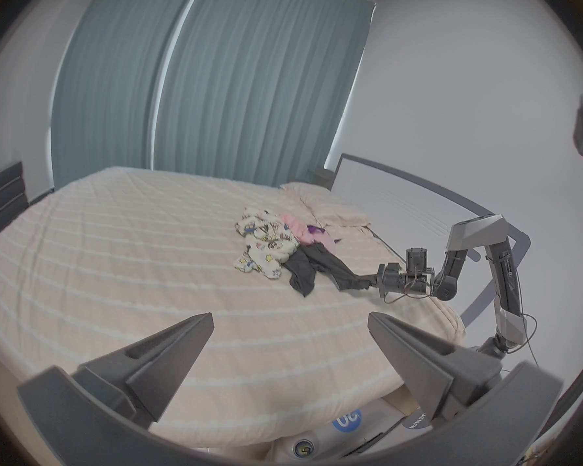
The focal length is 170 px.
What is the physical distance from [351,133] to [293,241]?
4.496 feet

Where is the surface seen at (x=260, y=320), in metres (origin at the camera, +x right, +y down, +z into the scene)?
(-0.072, 0.206, 0.369)

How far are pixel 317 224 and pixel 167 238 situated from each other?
2.354 feet

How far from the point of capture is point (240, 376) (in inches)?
9.71

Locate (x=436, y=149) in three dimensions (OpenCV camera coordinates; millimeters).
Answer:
(773, -443, 672)

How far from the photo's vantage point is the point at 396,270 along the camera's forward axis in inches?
16.63

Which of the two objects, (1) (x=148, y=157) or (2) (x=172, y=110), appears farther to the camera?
(1) (x=148, y=157)

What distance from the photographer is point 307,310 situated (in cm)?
43.0

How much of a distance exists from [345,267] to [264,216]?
0.354 m

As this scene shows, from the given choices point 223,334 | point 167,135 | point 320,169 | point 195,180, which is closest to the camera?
point 223,334

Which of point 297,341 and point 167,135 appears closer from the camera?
point 297,341

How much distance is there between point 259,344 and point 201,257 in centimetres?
31.7

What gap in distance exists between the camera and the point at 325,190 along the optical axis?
4.755 feet

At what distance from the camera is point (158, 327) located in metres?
0.264

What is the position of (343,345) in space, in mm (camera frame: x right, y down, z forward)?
(127, 274, 359)

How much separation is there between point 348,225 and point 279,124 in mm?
1192

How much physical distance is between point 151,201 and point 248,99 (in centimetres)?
125.8

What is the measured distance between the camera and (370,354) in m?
0.347

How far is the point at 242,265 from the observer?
19.30 inches

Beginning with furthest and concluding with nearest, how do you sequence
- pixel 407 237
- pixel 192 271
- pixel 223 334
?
pixel 407 237, pixel 192 271, pixel 223 334

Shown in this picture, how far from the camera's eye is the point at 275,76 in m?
1.212

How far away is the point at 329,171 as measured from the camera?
1650 mm

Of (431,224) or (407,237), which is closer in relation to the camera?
(431,224)
